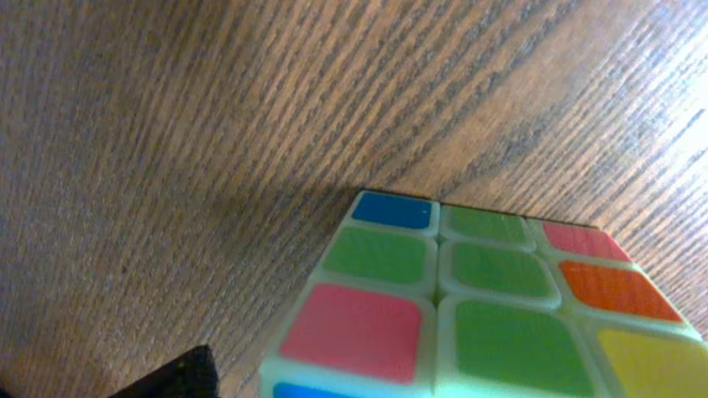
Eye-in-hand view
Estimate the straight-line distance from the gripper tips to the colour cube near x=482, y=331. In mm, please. 50
